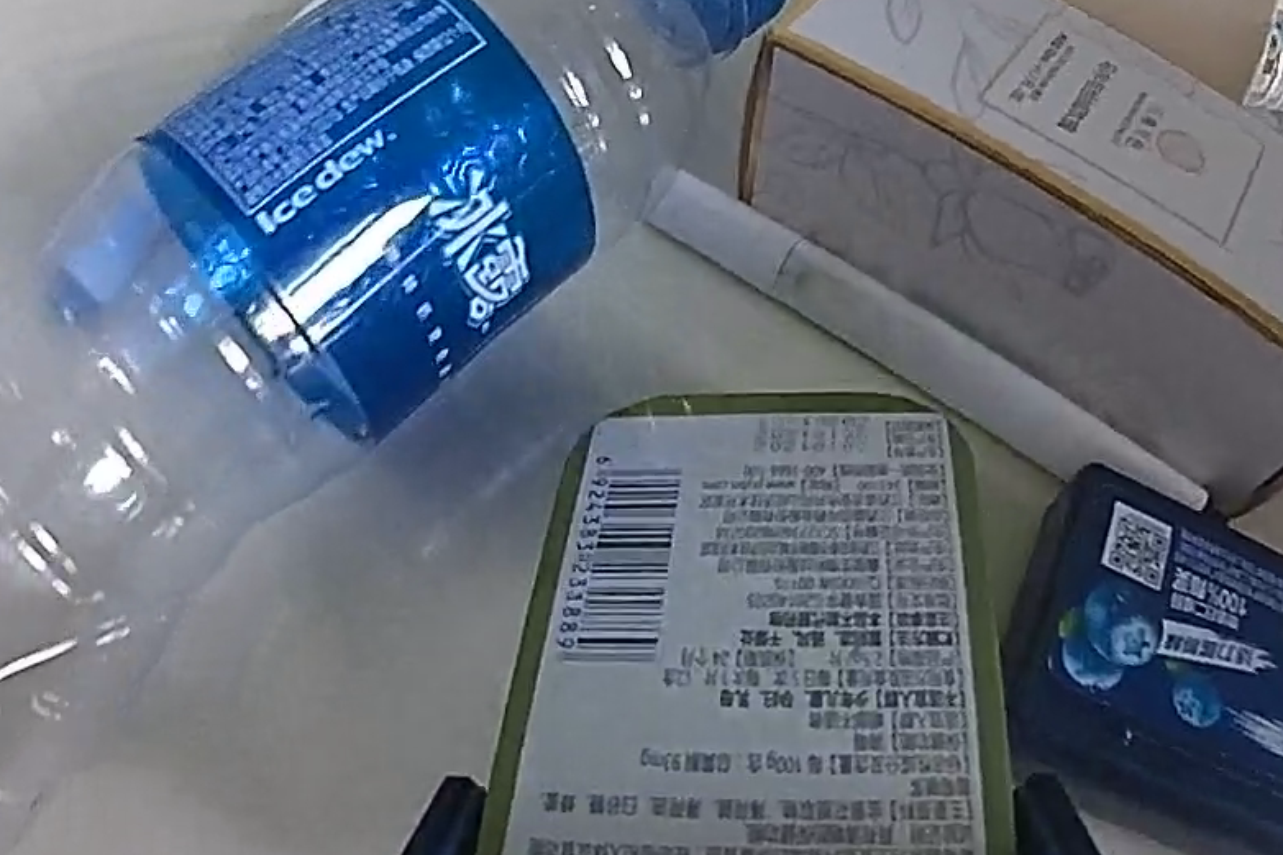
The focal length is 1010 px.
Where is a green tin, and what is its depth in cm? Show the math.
Location: (748, 722)
Opposite edges: (497, 742), (1004, 742)
Size in the image = 1004 - 497 = 507 px
Physical size ~ 5.1 cm
Depth = focal length * physical size / size in the image = 1010 * 5.1 / 507 = 10.2 cm
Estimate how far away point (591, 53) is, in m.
0.121
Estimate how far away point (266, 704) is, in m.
0.135
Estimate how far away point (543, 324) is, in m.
0.161
